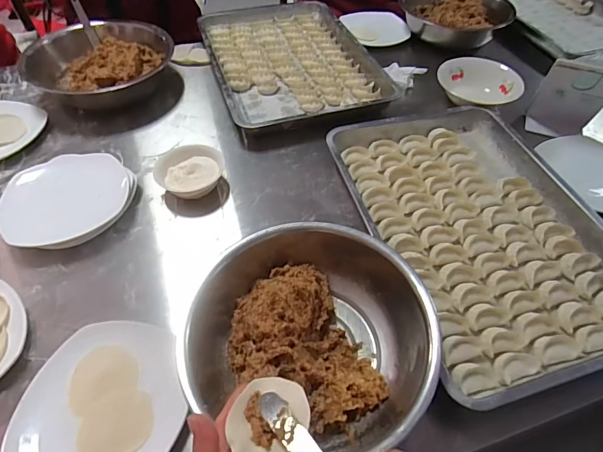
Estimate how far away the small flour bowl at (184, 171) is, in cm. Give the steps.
Edge pixels: (152, 171), (223, 171)
Real size ≈ 11.9 cm
Size in the image = 223 - 152 = 71 px
Focal length ≈ 410 px
Depth = focal length · real size / size in the image = 410 · 11.9 / 71 = 68.7 cm
